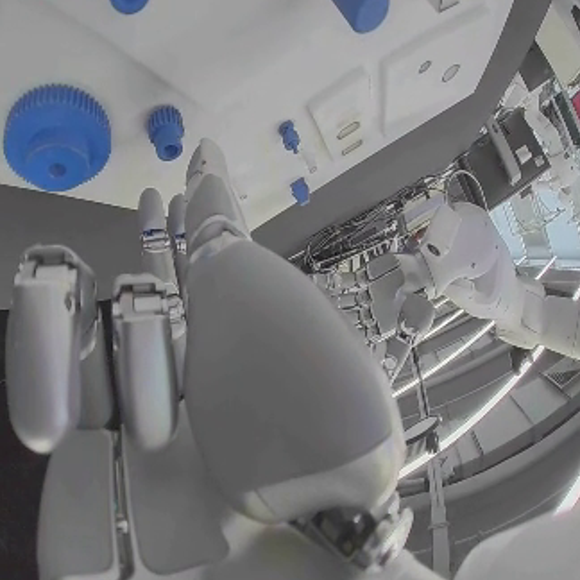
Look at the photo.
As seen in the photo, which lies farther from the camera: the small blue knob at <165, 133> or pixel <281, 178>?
pixel <281, 178>
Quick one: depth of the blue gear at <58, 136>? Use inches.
2.7 inches
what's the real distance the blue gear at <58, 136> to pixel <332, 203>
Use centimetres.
41.7 centimetres
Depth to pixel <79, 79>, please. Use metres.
0.064 metres
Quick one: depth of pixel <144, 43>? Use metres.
0.064 metres
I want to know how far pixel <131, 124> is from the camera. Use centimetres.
10.5 centimetres
